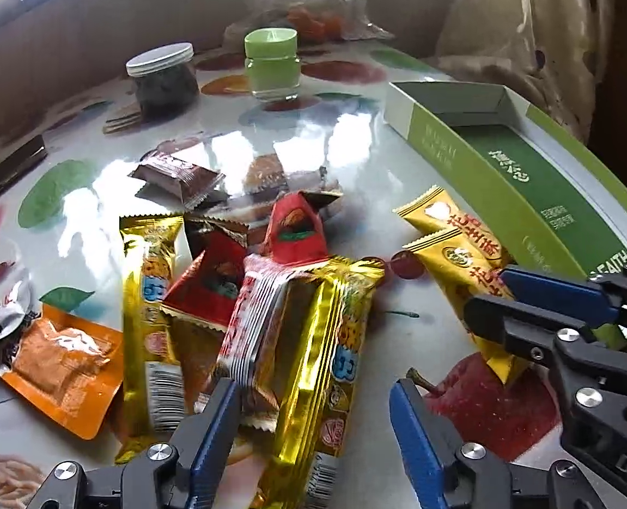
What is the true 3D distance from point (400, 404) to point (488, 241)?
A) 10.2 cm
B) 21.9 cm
A
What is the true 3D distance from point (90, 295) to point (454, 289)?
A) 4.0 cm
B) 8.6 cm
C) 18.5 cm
C
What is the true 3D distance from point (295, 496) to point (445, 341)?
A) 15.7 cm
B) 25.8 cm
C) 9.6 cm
C
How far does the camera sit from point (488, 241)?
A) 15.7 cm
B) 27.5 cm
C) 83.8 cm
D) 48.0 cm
A
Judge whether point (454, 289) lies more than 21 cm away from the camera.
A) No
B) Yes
A
